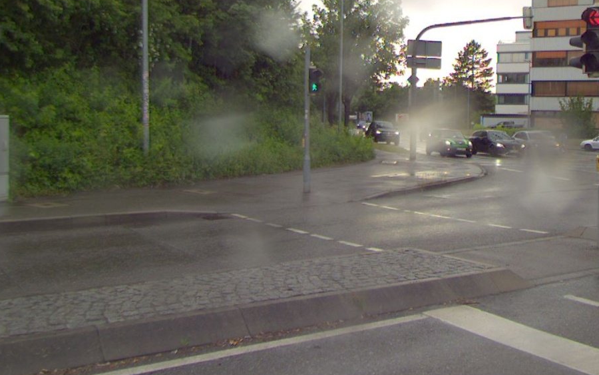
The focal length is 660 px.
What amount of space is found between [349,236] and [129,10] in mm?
12077

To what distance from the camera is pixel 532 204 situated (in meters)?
13.0

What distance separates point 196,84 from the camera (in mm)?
21112

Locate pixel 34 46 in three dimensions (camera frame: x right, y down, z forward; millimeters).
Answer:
(-5885, -3038, 15072)

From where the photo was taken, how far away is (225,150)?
17.9m

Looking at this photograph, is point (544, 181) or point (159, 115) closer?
point (159, 115)

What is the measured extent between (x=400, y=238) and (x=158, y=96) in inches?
464

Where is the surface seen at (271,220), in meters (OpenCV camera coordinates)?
(-0.43, 0.49, 10.64)

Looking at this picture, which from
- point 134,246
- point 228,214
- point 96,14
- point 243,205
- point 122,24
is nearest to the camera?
point 228,214

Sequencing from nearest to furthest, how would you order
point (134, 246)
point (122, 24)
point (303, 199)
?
point (303, 199) < point (134, 246) < point (122, 24)

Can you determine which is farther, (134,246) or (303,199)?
(134,246)

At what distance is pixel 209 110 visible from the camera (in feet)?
65.0

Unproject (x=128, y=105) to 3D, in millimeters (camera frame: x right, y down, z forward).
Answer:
(-4215, -1972, 16608)

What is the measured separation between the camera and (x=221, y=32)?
74.1ft

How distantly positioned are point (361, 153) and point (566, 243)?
17509 mm

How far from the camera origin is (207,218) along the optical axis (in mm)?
10602

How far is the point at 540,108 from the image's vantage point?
70574mm

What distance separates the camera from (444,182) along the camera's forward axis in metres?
17.6

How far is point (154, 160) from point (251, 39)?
1003 centimetres

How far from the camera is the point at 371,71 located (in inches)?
1845

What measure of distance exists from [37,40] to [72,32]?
1581mm

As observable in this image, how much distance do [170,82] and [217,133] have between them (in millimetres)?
2719

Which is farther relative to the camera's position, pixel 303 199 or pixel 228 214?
pixel 303 199
